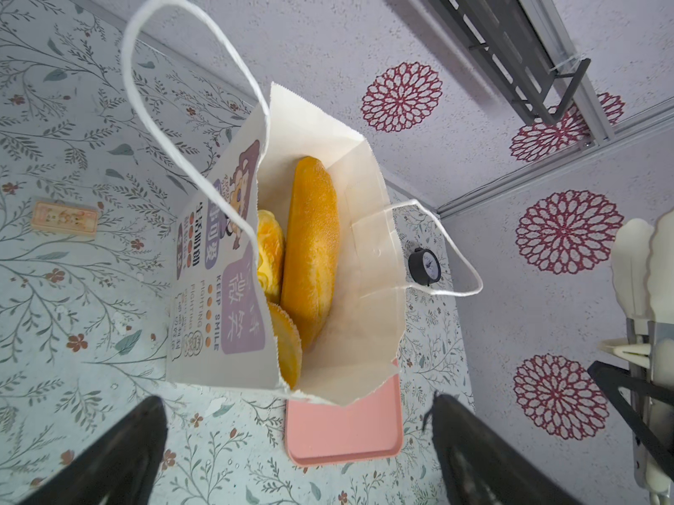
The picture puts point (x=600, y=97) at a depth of 67 cm.
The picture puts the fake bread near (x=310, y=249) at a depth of 26 cm.
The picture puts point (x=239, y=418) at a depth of 38 cm.
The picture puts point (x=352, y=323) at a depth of 28 cm.
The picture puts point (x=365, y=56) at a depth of 55 cm.
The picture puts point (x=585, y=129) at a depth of 75 cm.
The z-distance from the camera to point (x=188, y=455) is 33 cm.
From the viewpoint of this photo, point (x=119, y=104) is 40 cm away.
